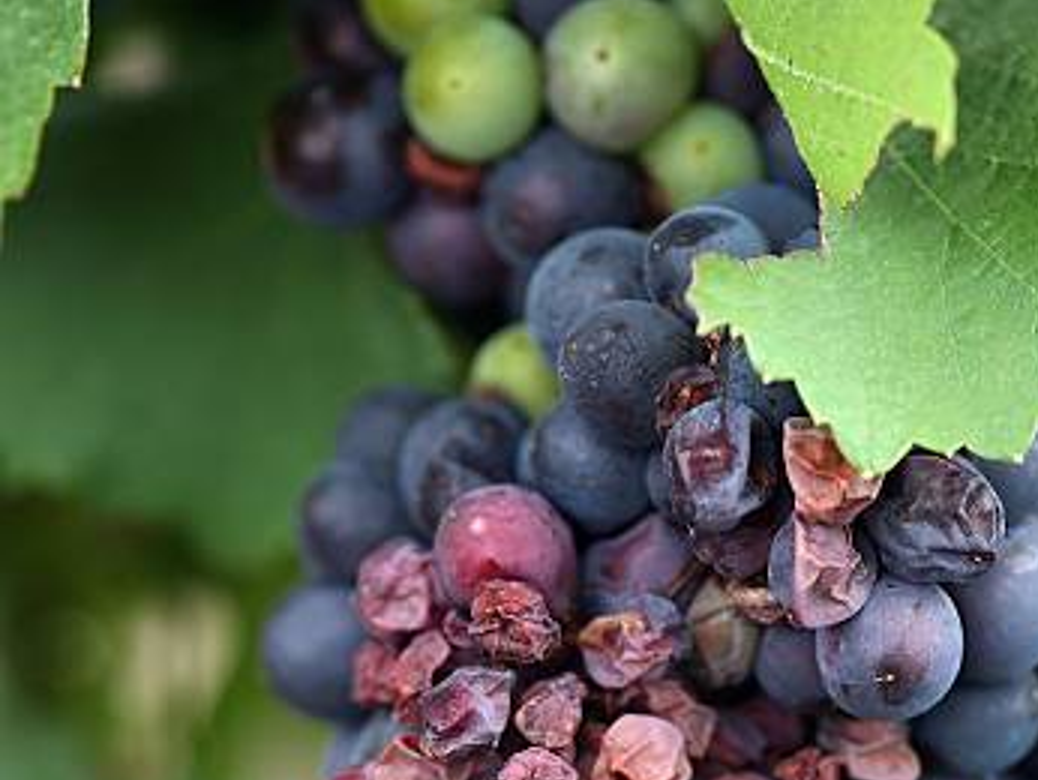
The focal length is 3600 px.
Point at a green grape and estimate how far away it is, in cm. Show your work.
Position in the image: (619, 70)
Endpoints: (580, 139), (655, 1)
Apparent size = sqrt((655 - 580)^2 + (139 - 1)^2) = 157 px
Physical size ≈ 1.6 cm
Depth = focal length * physical size / apparent size = 3600 * 1.6 / 157 = 36.7 cm
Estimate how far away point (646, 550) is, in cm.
33.7
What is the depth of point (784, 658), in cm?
33.2
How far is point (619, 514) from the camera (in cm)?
34.0
